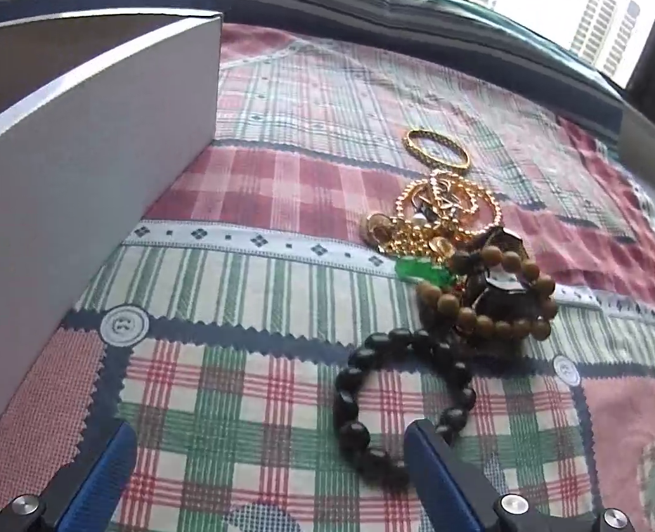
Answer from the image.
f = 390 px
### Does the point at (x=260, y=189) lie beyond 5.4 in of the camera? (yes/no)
yes

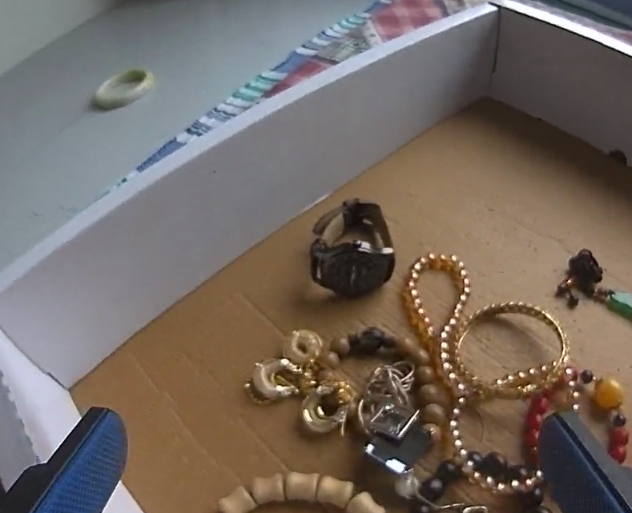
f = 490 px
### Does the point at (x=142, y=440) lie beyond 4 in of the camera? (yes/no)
yes

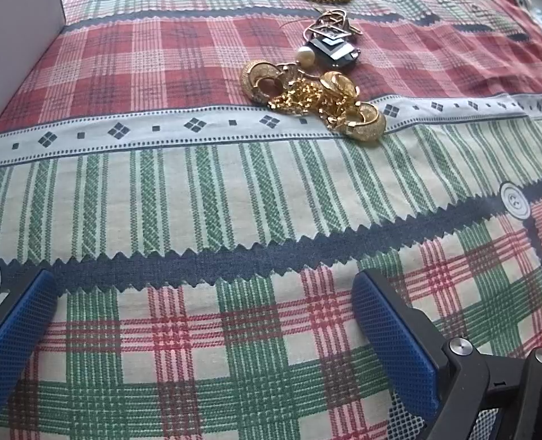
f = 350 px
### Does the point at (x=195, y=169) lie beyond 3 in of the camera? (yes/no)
yes

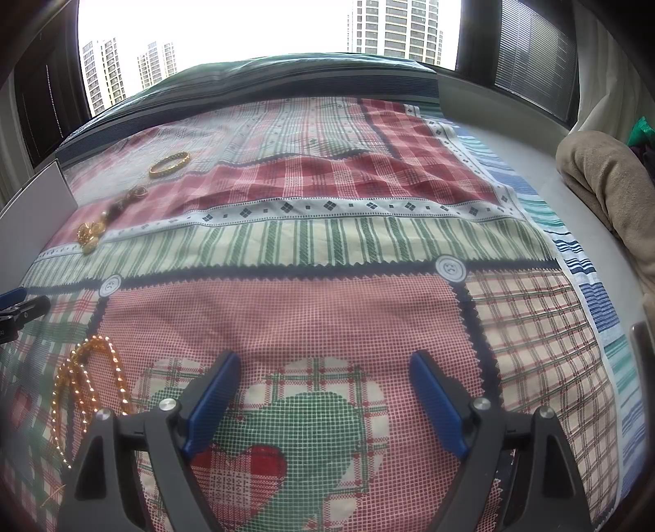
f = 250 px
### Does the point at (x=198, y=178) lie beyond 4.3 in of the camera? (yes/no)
yes

